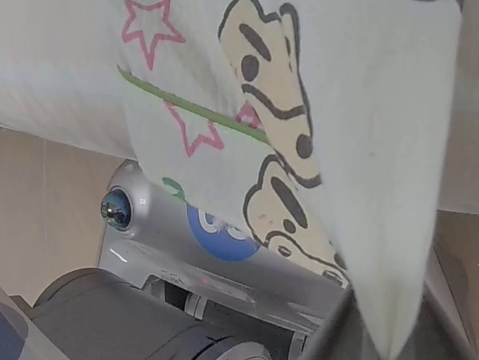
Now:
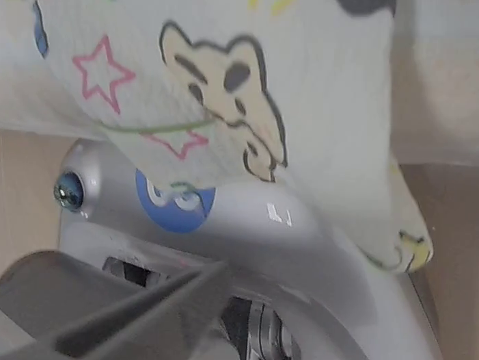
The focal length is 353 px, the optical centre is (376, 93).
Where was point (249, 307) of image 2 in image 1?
[291, 338]
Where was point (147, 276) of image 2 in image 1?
[187, 297]
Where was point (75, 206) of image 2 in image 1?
[121, 224]
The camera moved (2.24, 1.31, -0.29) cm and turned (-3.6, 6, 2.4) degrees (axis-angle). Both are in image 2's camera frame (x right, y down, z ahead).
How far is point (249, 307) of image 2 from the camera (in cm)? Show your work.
Match in image 1: (291, 338)
Lens distortion: too large to triangulate
Depth ≈ 33.7 cm
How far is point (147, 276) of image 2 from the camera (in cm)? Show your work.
Match in image 1: (187, 297)
Lens distortion: too large to triangulate
Depth ≈ 36.3 cm
